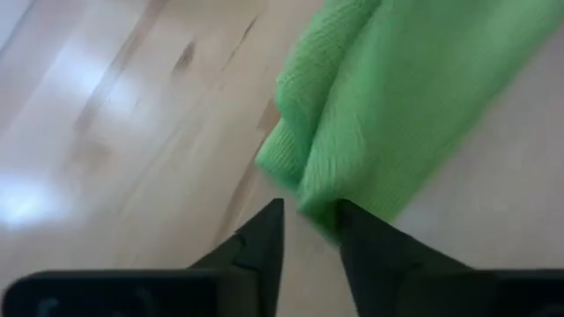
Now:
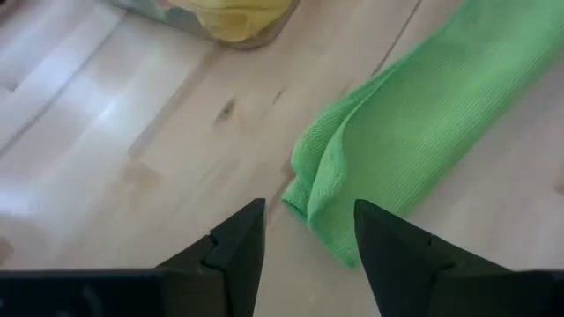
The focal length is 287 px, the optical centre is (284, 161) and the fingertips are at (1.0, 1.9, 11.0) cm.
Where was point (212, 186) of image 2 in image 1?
[175, 154]
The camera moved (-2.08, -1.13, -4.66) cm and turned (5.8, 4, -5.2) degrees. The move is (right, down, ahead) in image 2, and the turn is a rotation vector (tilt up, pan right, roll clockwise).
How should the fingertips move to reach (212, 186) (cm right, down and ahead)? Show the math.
In image 1: (175, 154)
Lens distortion: small
Corrected for the turn = (175, 154) rotated by (-5.8, -4, 5.2) degrees = (151, 172)
Shift in x = 151 - 212 = -61 px
Pixels from centre = 151 - 284 = -133 px
Depth = (focal length × move right - pixels from centre × move ahead) / shift = (287 × (-2.08) - (-133) × (-4.66)) / (-61) = (-596.96 - 619.78) / (-61) = -1216.74 / (-61) = 19.9 cm
Right of the camera = (x - centre x) × depth / focal length = (212 - 284) × 19.9 / 287 = -5.0 cm
Down from the camera = (y - centre y) × depth / focal length = (186 - 161) × 19.9 / 287 = 1.7 cm
Offset = (right, down, depth) - fingertips = (-5.0, 1.7, 19.9) - (1.0, 1.9, 11.0) = (-6.0, -0.2, 8.9) cm
Would the fingertips close on that exact spot? no
